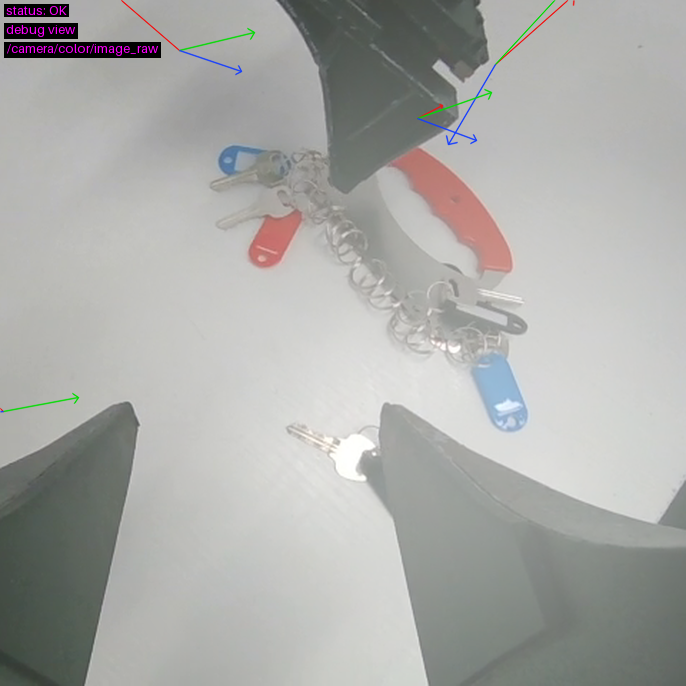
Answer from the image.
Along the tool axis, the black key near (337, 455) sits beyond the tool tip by 7.4 cm.
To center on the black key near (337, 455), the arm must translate right.
